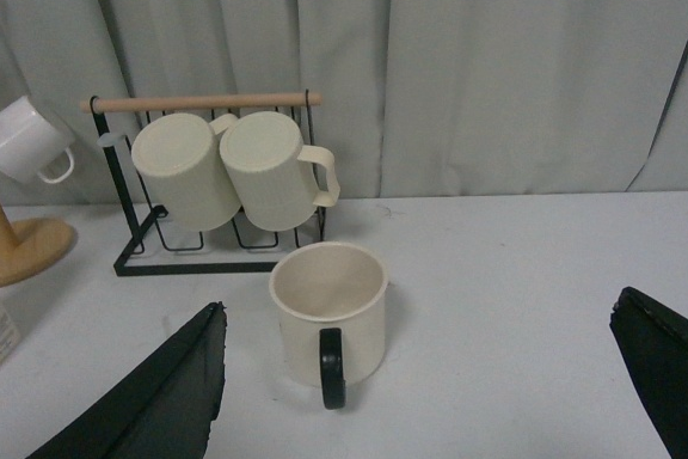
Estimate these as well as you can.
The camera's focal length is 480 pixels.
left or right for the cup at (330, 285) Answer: Left
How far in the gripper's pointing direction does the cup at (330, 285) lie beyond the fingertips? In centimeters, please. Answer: 26.4 centimetres
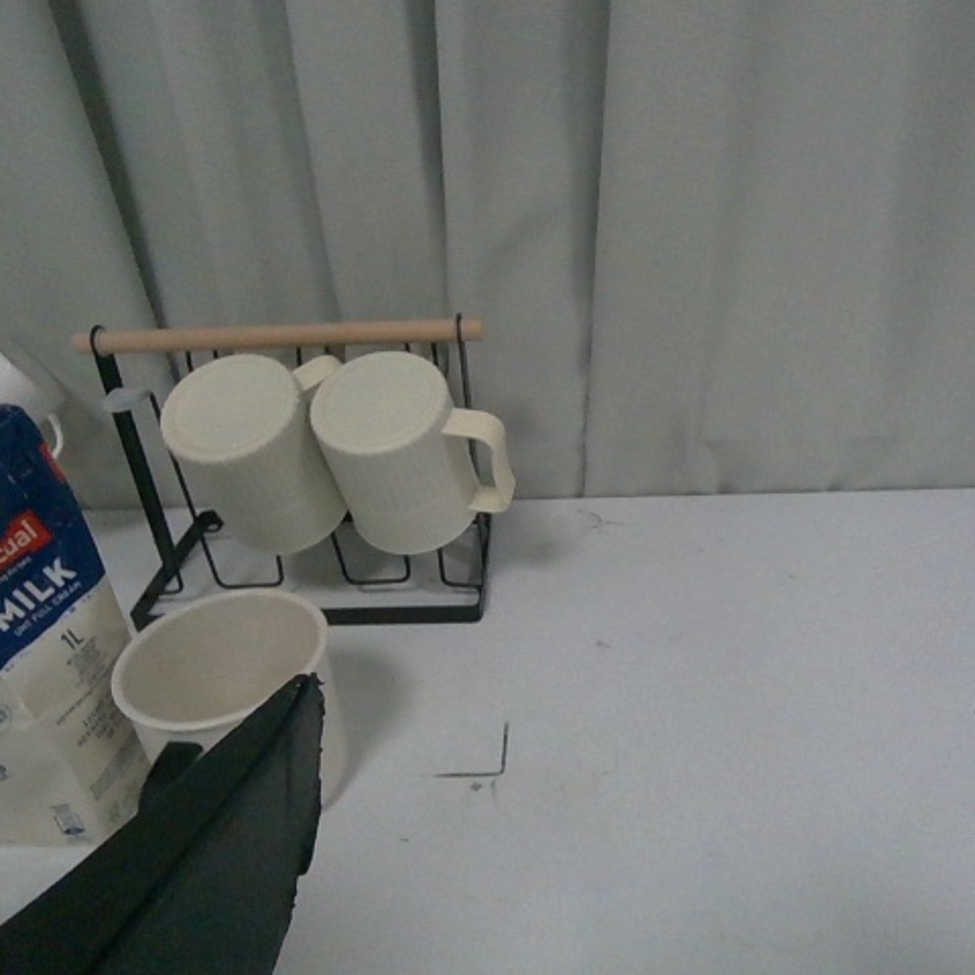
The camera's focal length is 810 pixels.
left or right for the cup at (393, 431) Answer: Left
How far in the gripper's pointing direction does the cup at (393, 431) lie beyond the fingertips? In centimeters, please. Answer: 30.3 centimetres
